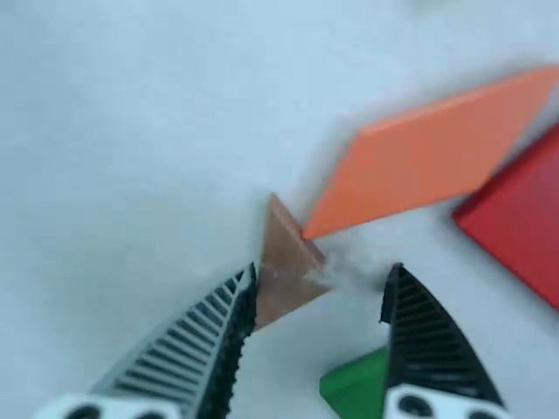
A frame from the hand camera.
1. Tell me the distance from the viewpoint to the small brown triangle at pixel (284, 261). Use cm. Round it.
Close to 13 cm.
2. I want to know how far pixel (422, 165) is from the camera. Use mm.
About 106 mm.
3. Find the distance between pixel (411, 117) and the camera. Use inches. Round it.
Depth: 4 in.
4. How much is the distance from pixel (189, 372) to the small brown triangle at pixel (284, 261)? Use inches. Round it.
About 2 in, straight-line.
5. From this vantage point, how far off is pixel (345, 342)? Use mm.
Roughly 139 mm.
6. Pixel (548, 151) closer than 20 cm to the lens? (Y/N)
Y
